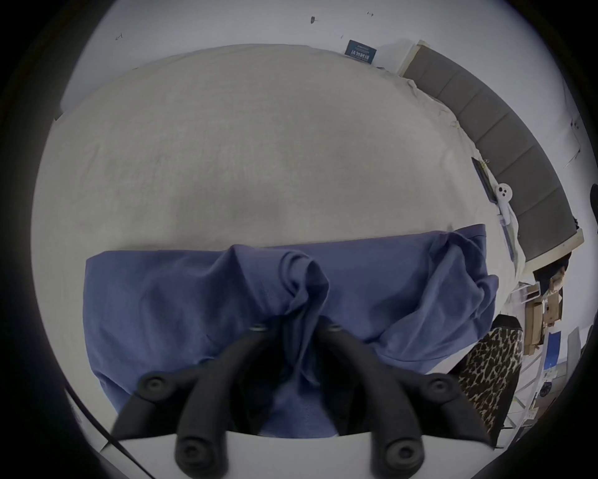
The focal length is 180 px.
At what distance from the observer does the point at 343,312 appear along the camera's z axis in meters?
0.130

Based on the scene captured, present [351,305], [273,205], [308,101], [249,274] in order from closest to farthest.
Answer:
[249,274] < [351,305] < [273,205] < [308,101]

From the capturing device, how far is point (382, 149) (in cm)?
22.2

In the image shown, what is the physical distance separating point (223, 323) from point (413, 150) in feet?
1.214

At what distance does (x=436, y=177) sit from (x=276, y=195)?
0.949 ft

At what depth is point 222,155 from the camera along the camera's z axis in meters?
0.159

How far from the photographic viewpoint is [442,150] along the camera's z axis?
29.3 centimetres

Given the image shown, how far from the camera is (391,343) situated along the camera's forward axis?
11.9cm

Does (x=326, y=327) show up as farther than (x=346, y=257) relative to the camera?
No

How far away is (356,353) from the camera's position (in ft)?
0.214

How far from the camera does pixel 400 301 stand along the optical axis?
0.143m

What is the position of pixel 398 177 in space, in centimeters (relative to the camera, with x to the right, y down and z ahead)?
(13.6, -8.5, 20.9)

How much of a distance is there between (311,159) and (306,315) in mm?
157

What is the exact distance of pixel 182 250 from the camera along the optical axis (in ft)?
0.383

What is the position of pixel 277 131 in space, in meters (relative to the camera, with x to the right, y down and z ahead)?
(-0.026, -0.131, 0.186)

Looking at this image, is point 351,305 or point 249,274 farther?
point 351,305

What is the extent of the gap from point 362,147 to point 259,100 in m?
0.166

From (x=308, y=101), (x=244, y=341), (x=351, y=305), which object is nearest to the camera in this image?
(x=244, y=341)

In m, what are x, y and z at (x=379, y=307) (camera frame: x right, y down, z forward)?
(0.071, 0.059, 0.138)

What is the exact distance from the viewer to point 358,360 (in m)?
0.061

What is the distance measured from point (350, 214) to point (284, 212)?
0.215ft

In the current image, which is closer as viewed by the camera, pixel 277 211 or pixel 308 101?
pixel 277 211

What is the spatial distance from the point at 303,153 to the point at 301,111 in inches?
3.76
